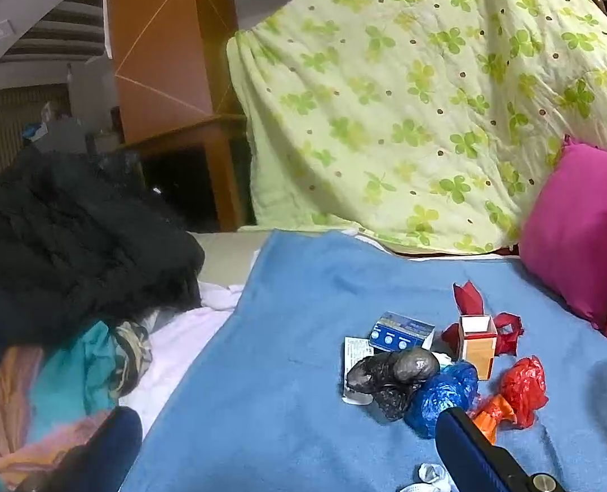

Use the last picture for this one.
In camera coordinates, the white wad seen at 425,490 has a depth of 10.4 inches.
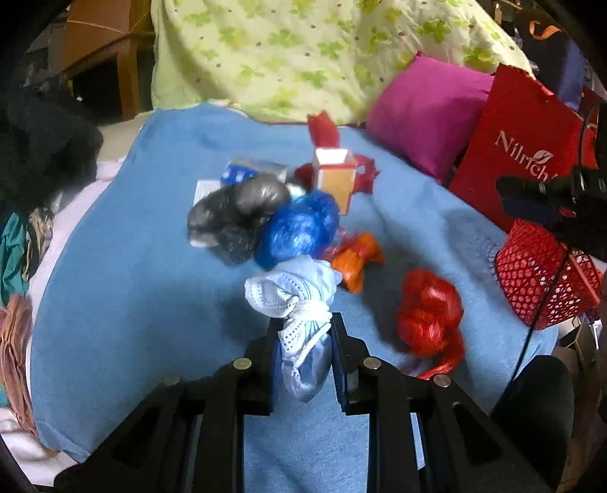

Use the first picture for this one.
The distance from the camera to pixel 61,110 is 138.7 inches.
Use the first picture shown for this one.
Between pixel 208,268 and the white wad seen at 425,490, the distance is 29.6 inches.
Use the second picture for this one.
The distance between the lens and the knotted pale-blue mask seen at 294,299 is 4.6 inches.
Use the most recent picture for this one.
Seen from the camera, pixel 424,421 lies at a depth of 2.2 inches.
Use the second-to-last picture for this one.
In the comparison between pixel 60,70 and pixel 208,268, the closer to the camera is pixel 208,268.
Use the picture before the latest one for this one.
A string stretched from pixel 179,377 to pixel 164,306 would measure 9.5 inches.
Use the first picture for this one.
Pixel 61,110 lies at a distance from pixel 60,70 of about 25.8 inches.
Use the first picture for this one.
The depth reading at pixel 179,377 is 20.3 inches.
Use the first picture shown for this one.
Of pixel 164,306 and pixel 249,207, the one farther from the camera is pixel 249,207.
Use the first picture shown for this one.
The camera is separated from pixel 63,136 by 135.7 inches.
